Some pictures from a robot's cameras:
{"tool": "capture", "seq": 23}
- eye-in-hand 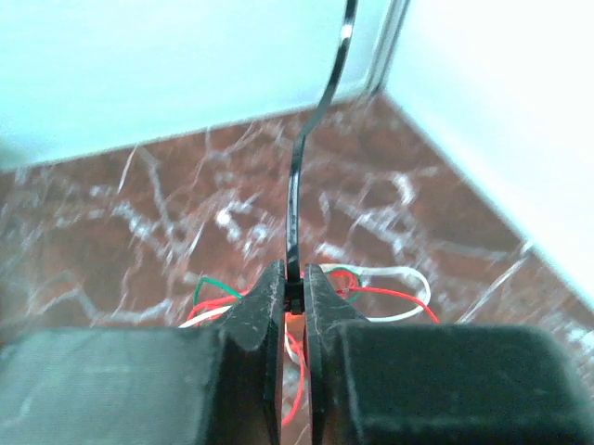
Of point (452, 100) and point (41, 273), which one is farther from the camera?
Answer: point (452, 100)
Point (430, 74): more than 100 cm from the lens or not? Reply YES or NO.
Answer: NO
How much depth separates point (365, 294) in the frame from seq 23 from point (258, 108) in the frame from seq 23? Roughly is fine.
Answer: 23 cm
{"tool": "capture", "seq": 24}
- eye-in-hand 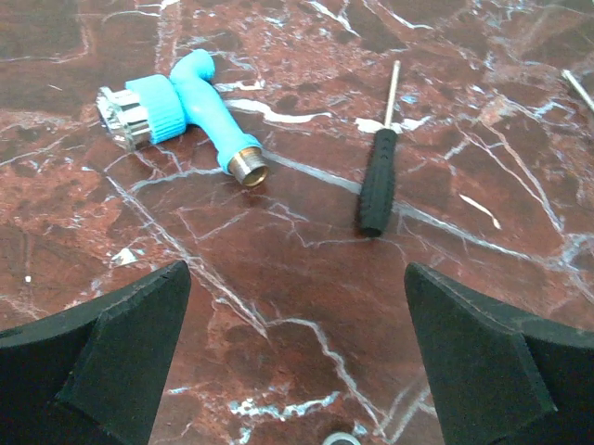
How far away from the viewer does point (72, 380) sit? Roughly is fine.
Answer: 7 cm
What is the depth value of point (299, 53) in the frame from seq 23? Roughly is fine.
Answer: 64 cm
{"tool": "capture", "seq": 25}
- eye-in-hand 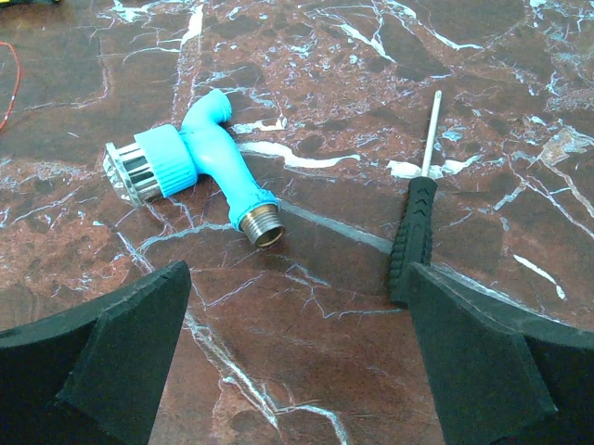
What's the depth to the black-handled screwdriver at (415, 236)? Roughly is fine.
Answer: 19 cm
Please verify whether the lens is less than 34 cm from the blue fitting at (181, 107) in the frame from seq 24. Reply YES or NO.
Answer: YES
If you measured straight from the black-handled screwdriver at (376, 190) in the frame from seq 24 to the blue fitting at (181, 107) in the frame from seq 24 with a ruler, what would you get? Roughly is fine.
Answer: 13 cm
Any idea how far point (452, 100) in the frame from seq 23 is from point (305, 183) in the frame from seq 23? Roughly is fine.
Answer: 31 cm
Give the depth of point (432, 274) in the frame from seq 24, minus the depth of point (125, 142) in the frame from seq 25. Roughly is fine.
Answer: -11 cm
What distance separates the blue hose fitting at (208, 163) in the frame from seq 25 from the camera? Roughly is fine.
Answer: 20 cm
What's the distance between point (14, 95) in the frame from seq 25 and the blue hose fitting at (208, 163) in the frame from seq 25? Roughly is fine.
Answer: 17 cm
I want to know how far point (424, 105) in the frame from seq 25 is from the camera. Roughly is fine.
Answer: 24 cm
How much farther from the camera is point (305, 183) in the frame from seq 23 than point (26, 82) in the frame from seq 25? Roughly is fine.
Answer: 30 cm
